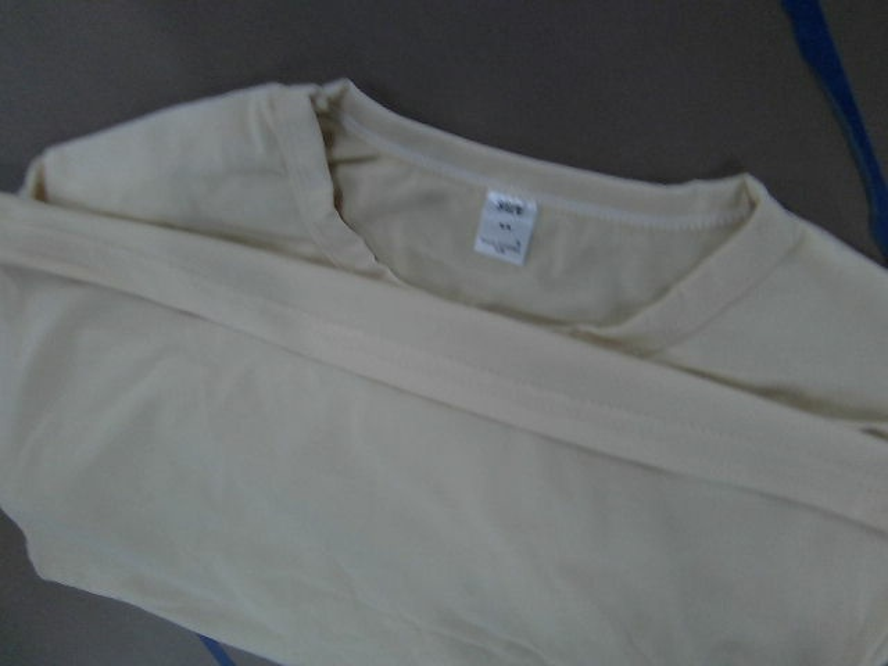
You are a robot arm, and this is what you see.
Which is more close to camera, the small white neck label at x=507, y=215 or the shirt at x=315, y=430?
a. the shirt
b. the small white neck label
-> b
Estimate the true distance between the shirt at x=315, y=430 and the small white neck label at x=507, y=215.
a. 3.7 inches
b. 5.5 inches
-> b
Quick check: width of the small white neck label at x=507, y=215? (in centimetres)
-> 2.0 centimetres
